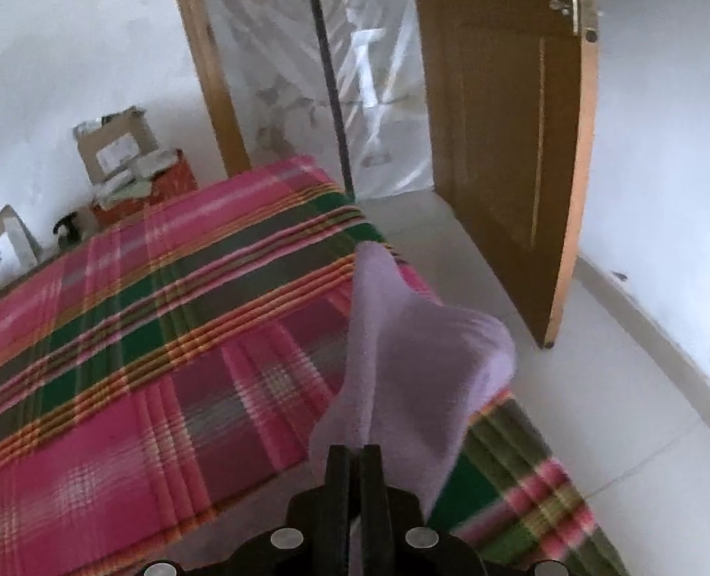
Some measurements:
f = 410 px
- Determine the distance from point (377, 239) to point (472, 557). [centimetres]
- 27.2 centimetres
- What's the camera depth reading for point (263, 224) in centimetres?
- 37.5 centimetres
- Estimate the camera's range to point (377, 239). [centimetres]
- 32.1 centimetres
